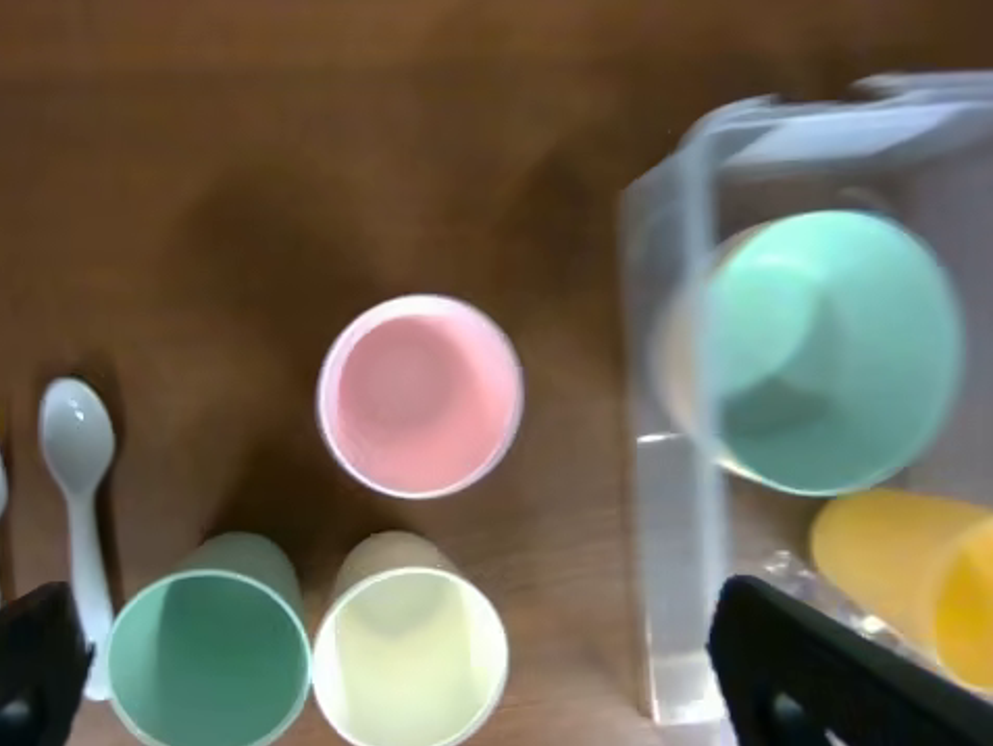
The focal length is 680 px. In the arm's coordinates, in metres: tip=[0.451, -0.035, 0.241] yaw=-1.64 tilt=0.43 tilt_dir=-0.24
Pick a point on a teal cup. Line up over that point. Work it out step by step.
Teal cup: pixel (207, 642)
Going straight down, the gripper lands at: (367, 430)
Gap right in the image ≈ -0.078 m
Gap up in the image ≈ -0.104 m
Image right, in the arm's axes = (cos(yaw), sin(yaw)) = (cos(-1.64), sin(-1.64)) = (-0.069, -0.998)
Image up, in the arm's axes = (-sin(yaw), cos(yaw)) = (0.998, -0.069)
Move = gap right * image right + gap up * image up = -0.078 * (-0.069, -0.998) + (-0.104) * (0.998, -0.069) = (-0.098, 0.085) m
New position = tip + move = (0.451, -0.035) + (-0.098, 0.085) = (0.353, 0.050) m
Distance to move = sqrt((-0.098)^2 + 0.085^2) = 0.130 m
Already lined up (within 0.02 m)? 0.130 >= 0.02, so no
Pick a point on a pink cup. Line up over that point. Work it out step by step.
Pink cup: pixel (419, 388)
Going straight down, the gripper lands at: (367, 430)
Gap right in the image ≈ 0.027 m
Gap up in the image ≈ 0.020 m
Image right, in the arm's axes = (cos(yaw), sin(yaw)) = (cos(-1.64), sin(-1.64)) = (-0.069, -0.998)
Image up, in the arm's axes = (-sin(yaw), cos(yaw)) = (0.998, -0.069)
Move = gap right * image right + gap up * image up = 0.027 * (-0.069, -0.998) + 0.020 * (0.998, -0.069) = (0.018, -0.028) m
New position = tip + move = (0.451, -0.035) + (0.018, -0.028) = (0.469, -0.063) m
Distance to move = sqrt(0.018^2 + (-0.028)^2) = 0.033 m
Already lined up (within 0.02 m)? 0.033 >= 0.02, so no
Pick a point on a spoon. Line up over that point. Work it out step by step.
Spoon: pixel (78, 438)
Going straight down, the gripper lands at: (367, 430)
Gap right in the image ≈ -0.143 m
Gap up in the image ≈ -0.005 m
Image right, in the arm's axes = (cos(yaw), sin(yaw)) = (cos(-1.64), sin(-1.64)) = (-0.069, -0.998)
Image up, in the arm's axes = (-sin(yaw), cos(yaw)) = (0.998, -0.069)
Move = gap right * image right + gap up * image up = -0.143 * (-0.069, -0.998) + (-0.005) * (0.998, -0.069) = (0.005, 0.143) m
New position = tip + move = (0.451, -0.035) + (0.005, 0.143) = (0.456, 0.108) m
Distance to move = sqrt(0.005^2 + 0.143^2) = 0.143 m
Already lined up (within 0.02 m)? 0.143 >= 0.02, so no
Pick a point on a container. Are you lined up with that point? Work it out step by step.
Container: pixel (937, 153)
Going straight down, the gripper lands at: (367, 430)
Gap right in the image ≈ 0.275 m
Gap up in the image ≈ 0.136 m
Image right, in the arm's axes = (cos(yaw), sin(yaw)) = (cos(-1.64), sin(-1.64)) = (-0.069, -0.998)
Image up, in the arm's axes = (-sin(yaw), cos(yaw)) = (0.998, -0.069)
Move = gap right * image right + gap up * image up = 0.275 * (-0.069, -0.998) + 0.136 * (0.998, -0.069) = (0.117, -0.284) m
New position = tip + move = (0.451, -0.035) + (0.117, -0.284) = (0.568, -0.319) m
Distance to move = sqrt(0.117^2 + (-0.284)^2) = 0.307 m
Lined up (within 0.02 m)? 0.307 >= 0.02, so no
